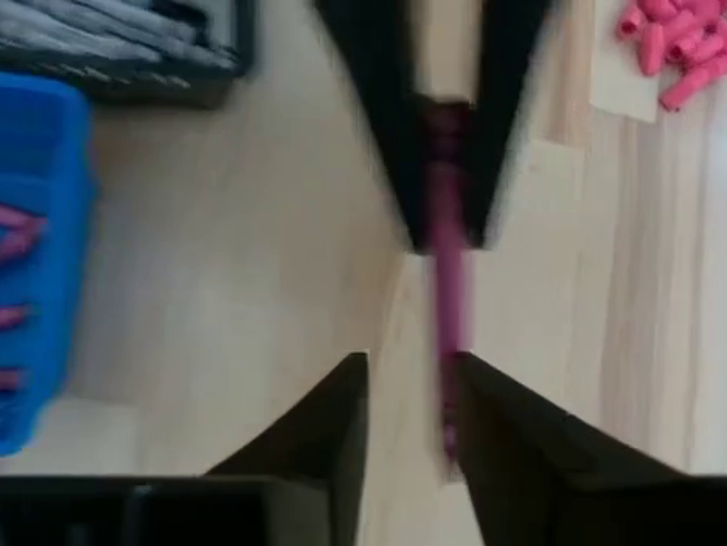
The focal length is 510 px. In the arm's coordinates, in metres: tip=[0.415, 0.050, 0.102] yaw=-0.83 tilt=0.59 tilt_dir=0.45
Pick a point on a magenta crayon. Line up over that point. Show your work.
Magenta crayon: at (5, 220)
Where the gripper would land: (343, 376)
Offset right in the image ≈ -0.134 m
Offset up in the image ≈ 0.058 m
Image right, in the arm's axes = (cos(yaw), sin(yaw)) = (cos(-0.83), sin(-0.83)) = (0.675, -0.738)
Image up, in the arm's axes = (-sin(yaw), cos(yaw)) = (0.738, 0.675)
Move = offset right × image right + offset up × image up = -0.134 × (0.675, -0.738) + 0.058 × (0.738, 0.675) = (-0.048, 0.138) m
New position = tip + move = (0.415, 0.050) + (-0.048, 0.138) = (0.367, 0.188) m
Distance to move = √((-0.048)² + 0.138²) = 0.146 m
Lined up before moving (within 0.02 m)? 0.146 ≥ 0.02, so no
